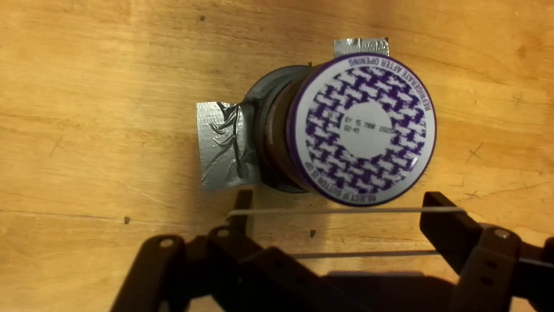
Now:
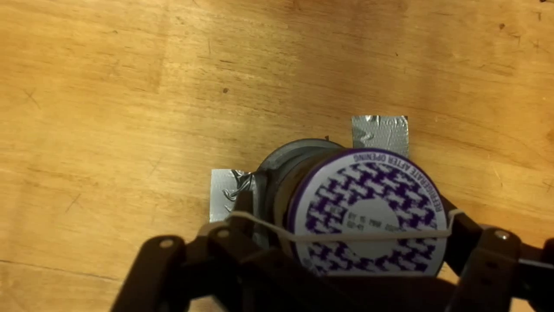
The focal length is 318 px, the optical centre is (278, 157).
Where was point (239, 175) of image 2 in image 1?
[225, 107]
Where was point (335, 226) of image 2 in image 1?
[333, 130]
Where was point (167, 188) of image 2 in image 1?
[153, 125]
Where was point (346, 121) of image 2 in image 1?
[328, 46]
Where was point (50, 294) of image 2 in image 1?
[49, 237]
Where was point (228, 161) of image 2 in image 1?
[213, 94]
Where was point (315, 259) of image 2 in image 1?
[316, 162]
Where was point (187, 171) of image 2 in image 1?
[171, 107]
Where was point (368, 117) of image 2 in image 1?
[349, 40]
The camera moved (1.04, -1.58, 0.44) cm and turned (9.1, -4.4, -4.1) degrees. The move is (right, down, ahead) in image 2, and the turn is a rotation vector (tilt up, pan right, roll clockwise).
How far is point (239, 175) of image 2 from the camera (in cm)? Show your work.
In image 1: (225, 107)
Lens distortion: small
With the camera's turn undone = (225, 107) rotated by (-9.1, 4.4, 4.1) degrees = (252, 155)
Parallax in y = 155 − 175 = -20 px
Pixels from centre = 155 − 157 = -2 px
Depth = (focal length × move down − pixels from centre × move ahead) ÷ parallax = (318 × (-1.58) − (-2) × 0.44) ÷ (-20) = (-502.44 − (-0.88)) ÷ (-20) = -501.56 ÷ (-20) = 25.1 cm
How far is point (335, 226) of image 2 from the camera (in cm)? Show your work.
In image 1: (333, 130)
Lens distortion: small
With the camera's turn undone = (333, 130) rotated by (-9.1, 4.4, 4.1) degrees = (359, 186)
Parallax in y = 186 − 226 = -40 px
Pixels from centre = 186 − 157 = 29 px
Depth = (focal length × move down − pixels from centre × move ahead) ÷ parallax = (318 × (-1.58) − 29 × 0.44) ÷ (-40) = (-502.44 − 12.76) ÷ (-40) = -515.2 ÷ (-40) = 12.9 cm
